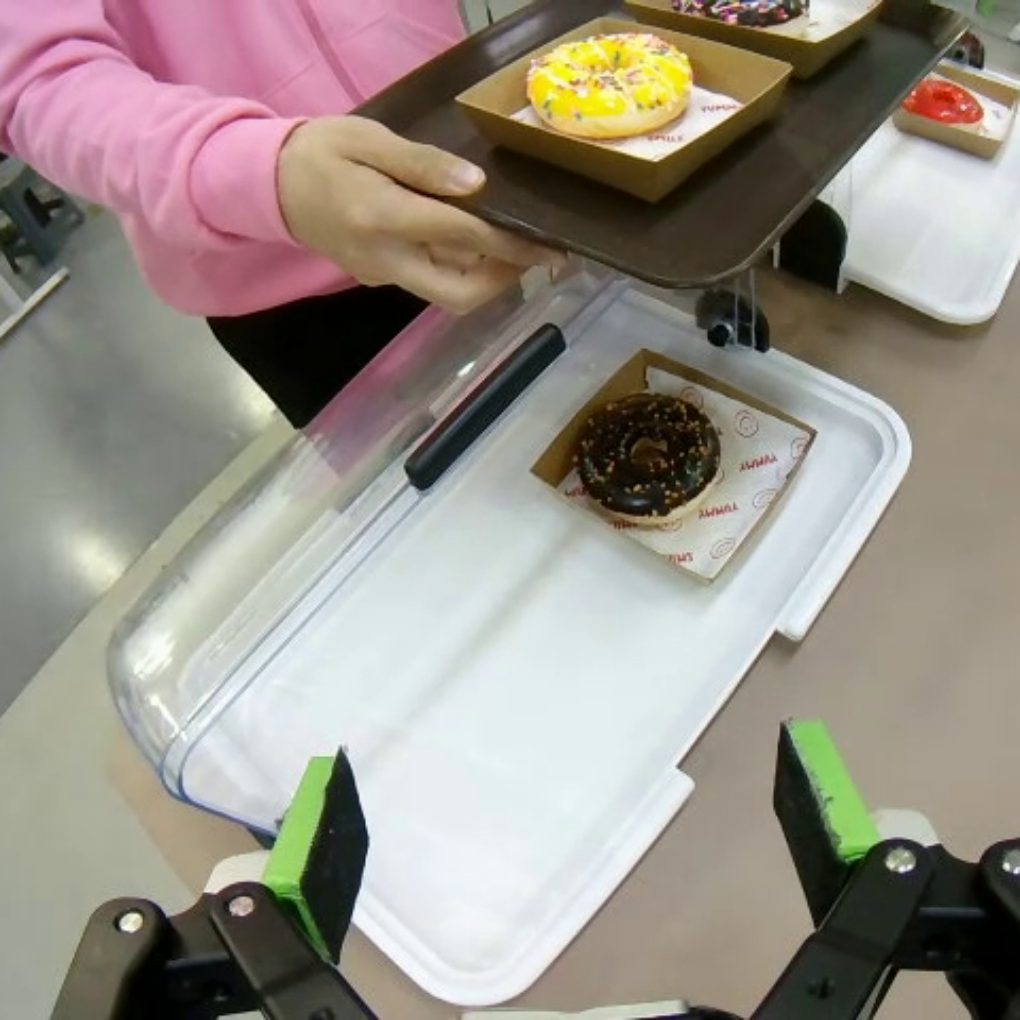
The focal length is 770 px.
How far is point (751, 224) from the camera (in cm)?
31.9
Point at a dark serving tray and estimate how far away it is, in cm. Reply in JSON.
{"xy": [695, 239], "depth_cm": 32.0}
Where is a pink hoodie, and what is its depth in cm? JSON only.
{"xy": [156, 107], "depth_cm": 37.3}
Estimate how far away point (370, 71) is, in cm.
53.5
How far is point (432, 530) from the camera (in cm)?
52.4
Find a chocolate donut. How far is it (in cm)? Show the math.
Position in the image: (647, 455)
Edge pixels: (581, 434), (712, 478)
Apparent size = √((712 − 581)² + (478 − 434)²) = 138 px
Actual size ≈ 9.1 cm
Distance from the camera = focal length × actual size / apparent size = 770 × 9.1 / 138 = 50.8 cm
